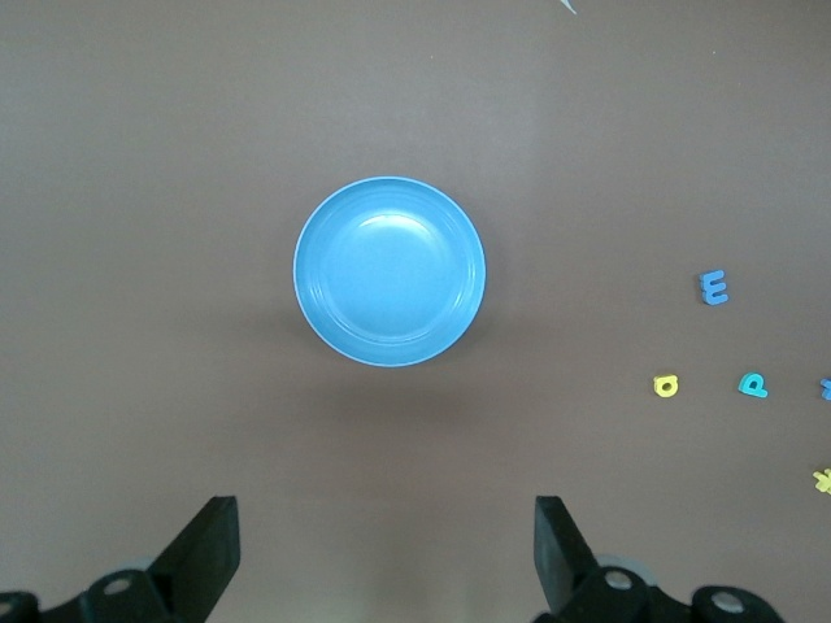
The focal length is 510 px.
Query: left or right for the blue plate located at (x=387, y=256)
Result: left
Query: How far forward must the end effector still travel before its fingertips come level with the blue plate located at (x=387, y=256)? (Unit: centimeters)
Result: 37.7 cm
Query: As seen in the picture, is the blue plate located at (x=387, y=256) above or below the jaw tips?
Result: above
